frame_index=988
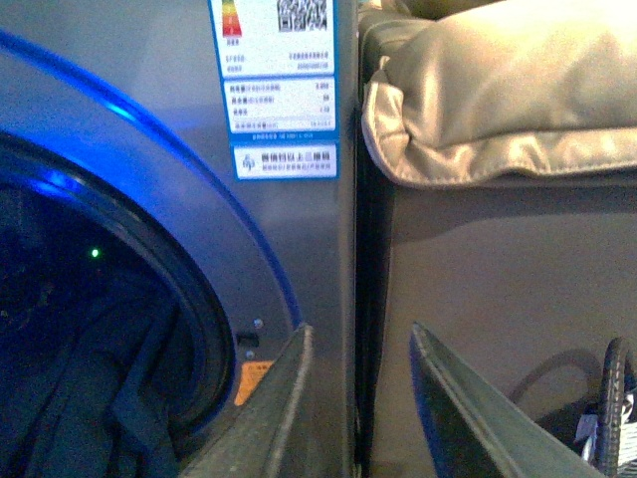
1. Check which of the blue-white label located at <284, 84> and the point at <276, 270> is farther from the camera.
point at <276, 270>
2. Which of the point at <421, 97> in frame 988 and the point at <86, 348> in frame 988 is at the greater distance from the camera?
point at <86, 348> in frame 988
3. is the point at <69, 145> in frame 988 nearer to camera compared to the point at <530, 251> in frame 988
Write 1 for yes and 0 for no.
1
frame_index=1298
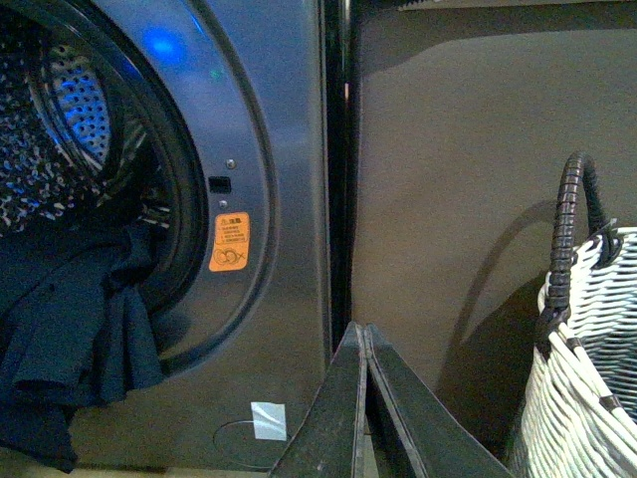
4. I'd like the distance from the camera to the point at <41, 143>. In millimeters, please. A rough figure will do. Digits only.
750
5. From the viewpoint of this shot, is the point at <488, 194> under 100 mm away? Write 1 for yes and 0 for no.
0
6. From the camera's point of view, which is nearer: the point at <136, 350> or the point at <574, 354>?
point at <574, 354>
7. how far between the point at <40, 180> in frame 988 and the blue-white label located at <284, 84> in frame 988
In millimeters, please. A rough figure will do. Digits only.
184
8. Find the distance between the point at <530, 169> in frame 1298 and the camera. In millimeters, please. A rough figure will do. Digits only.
328
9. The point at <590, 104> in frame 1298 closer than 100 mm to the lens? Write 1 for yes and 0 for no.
0
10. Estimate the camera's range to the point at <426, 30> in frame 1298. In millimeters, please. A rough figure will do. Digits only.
284
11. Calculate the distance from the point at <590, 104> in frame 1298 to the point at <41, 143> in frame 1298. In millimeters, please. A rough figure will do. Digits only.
869
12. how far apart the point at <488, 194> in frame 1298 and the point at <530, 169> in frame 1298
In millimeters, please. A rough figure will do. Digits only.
38
